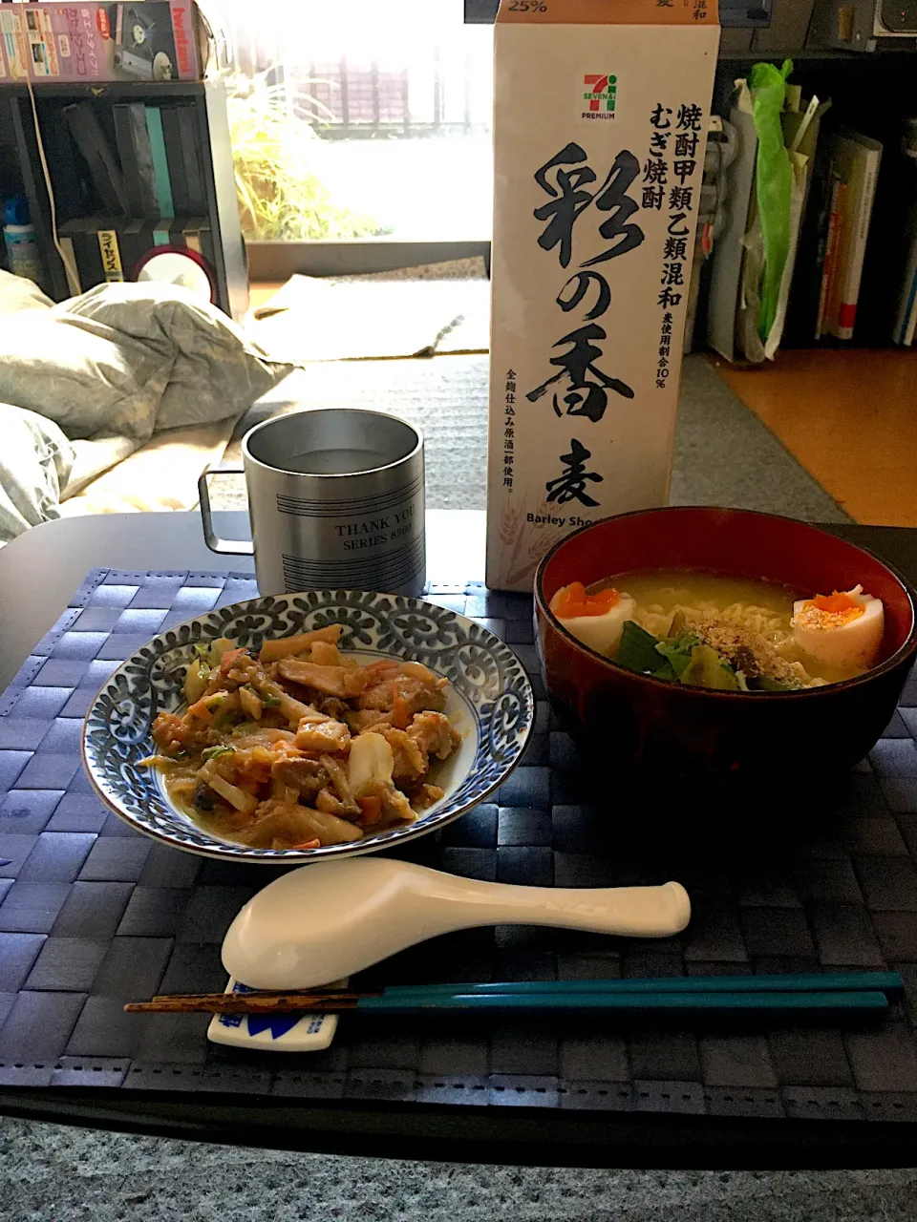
- i wonder if the stainless steel mug is wider than 4 cm
- yes
- i wonder if the teal chopsticks at (584, 996) is wider than 2 cm
- no
- I need the length of the white ceramic soup spoon. [cm] Round it.
- 14 cm
